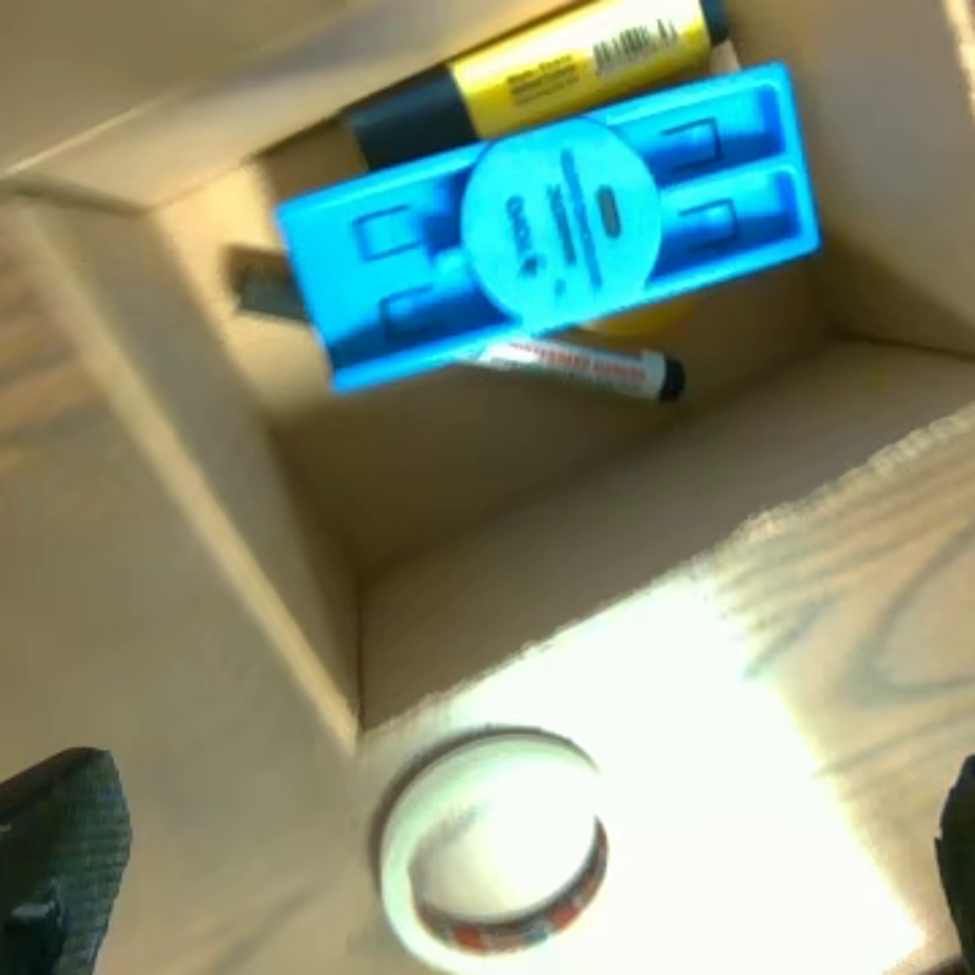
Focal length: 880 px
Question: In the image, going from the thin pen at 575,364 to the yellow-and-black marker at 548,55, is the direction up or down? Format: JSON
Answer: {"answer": "up"}

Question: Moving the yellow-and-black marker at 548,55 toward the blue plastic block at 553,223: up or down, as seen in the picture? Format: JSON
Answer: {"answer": "down"}

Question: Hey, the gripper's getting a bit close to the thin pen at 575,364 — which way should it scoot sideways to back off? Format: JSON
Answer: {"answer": "left"}

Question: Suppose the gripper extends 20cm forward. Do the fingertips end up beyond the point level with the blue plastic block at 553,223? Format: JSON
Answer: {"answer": true}

